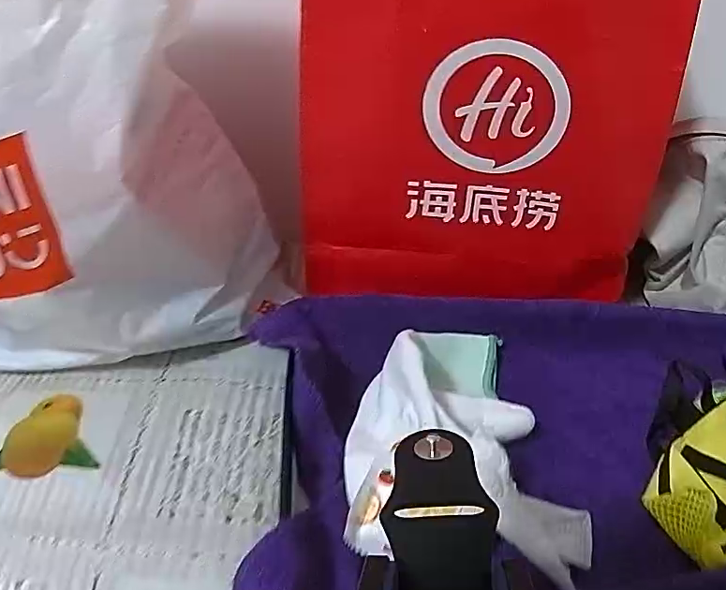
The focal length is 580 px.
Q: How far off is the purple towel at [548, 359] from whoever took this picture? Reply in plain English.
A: 0.36 m, roughly.
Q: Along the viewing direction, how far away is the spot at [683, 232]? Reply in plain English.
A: 0.38 m from the camera.
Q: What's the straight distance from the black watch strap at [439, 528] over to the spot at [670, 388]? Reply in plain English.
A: They're about 0.23 m apart.
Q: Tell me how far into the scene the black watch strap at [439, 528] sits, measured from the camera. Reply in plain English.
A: The depth is 0.11 m.
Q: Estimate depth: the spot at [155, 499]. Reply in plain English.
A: Its depth is about 0.27 m.
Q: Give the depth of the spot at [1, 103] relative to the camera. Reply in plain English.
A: Its depth is about 0.23 m.
